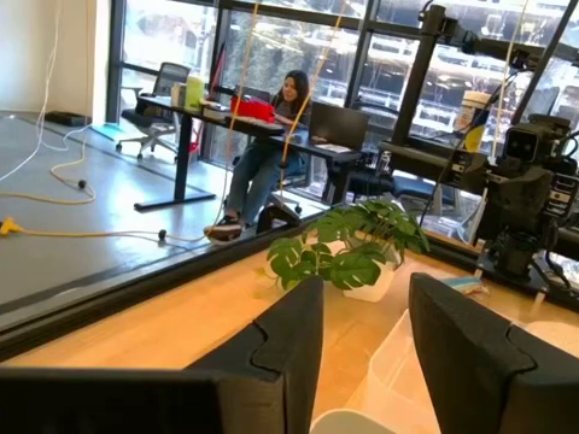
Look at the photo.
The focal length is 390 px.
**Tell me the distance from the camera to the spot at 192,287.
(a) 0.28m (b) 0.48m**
(b) 0.48m

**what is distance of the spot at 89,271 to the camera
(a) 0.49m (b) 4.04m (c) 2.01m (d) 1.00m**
(c) 2.01m

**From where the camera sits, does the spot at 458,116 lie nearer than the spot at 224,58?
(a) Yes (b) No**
(a) Yes

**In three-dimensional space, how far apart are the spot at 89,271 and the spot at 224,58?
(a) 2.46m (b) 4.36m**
(a) 2.46m

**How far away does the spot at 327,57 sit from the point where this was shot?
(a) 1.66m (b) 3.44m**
(b) 3.44m

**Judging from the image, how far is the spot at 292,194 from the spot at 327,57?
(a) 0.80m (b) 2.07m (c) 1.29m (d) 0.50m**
(c) 1.29m

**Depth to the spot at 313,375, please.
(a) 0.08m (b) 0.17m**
(a) 0.08m

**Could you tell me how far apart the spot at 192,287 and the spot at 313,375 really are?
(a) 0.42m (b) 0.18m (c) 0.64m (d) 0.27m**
(a) 0.42m

